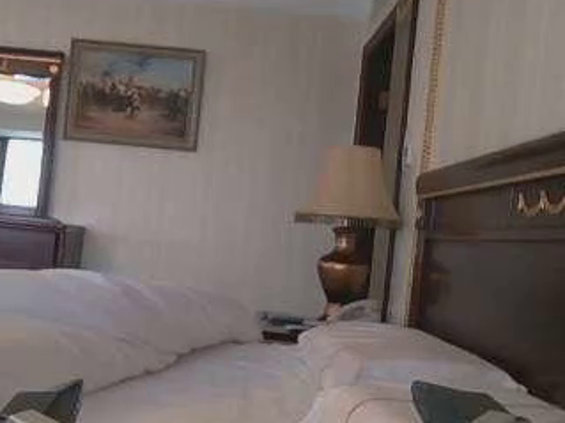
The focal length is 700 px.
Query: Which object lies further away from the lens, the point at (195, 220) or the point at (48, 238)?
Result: the point at (195, 220)
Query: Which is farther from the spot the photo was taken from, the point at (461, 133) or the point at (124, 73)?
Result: the point at (124, 73)
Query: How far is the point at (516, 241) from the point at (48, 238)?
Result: 2.6m
